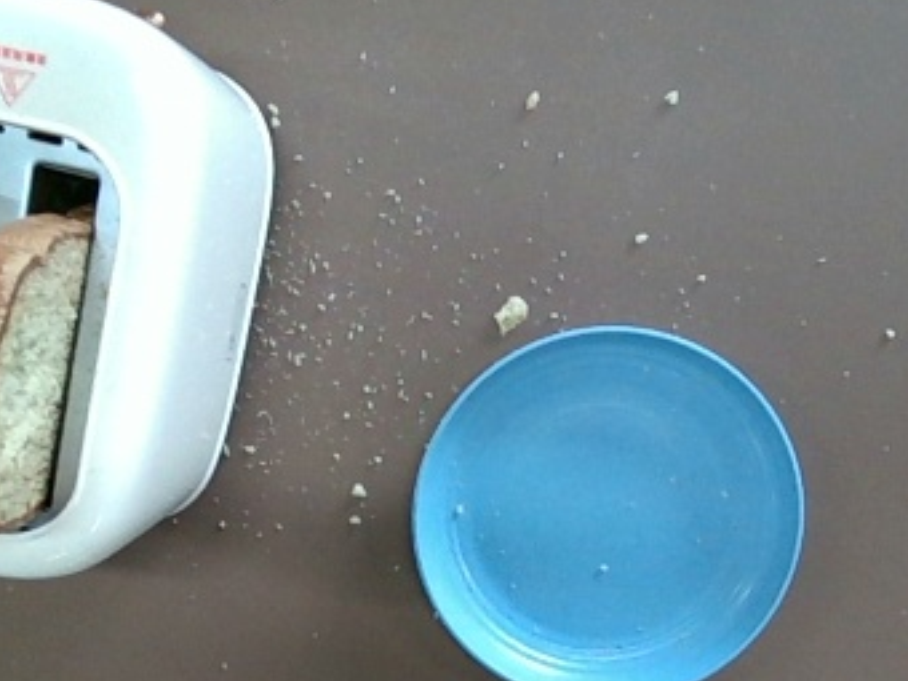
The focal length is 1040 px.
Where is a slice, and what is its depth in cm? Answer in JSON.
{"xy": [9, 319], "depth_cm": 32.0}
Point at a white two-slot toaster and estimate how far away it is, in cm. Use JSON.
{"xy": [33, 89], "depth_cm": 36.3}
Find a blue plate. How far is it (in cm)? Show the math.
Pixel: (607, 490)
Edge pixels: (415, 515), (802, 515)
Size in the image = 802 - 415 = 387 px
Physical size ≈ 19.5 cm
Depth = focal length · physical size / size in the image = 1040 · 19.5 / 387 = 52.4 cm
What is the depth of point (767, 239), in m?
0.516
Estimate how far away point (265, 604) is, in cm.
56.5
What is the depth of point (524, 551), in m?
0.547
